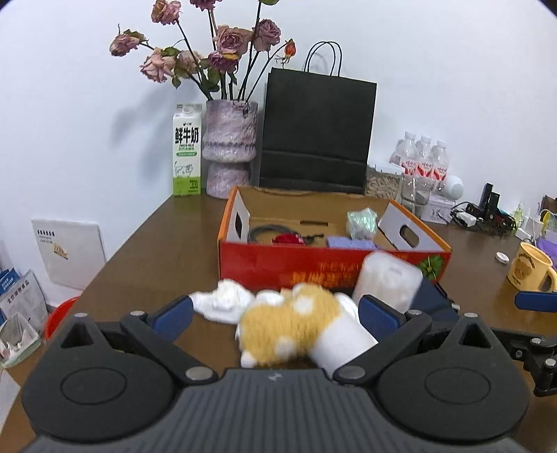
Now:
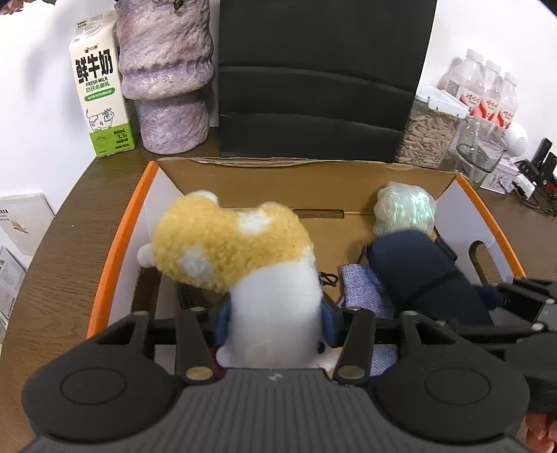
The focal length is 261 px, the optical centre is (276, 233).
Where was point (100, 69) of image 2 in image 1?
[190, 138]
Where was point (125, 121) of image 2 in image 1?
[199, 175]
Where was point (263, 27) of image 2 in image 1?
[286, 130]
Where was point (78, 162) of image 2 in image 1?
[142, 203]
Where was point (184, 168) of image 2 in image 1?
[249, 192]
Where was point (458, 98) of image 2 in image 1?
[400, 165]
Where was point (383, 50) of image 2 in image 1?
[346, 141]
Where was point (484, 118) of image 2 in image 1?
[422, 176]
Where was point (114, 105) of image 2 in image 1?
[194, 163]
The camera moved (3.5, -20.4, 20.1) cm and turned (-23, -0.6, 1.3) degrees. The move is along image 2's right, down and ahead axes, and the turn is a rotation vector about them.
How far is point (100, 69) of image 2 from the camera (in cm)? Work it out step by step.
Same point in image 1: (190, 138)
Lens distortion: too large to triangulate
Depth by eye ~ 24.6 cm
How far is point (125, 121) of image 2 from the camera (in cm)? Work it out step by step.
Same point in image 1: (199, 175)
Lens distortion: too large to triangulate
Depth by eye ~ 32.1 cm
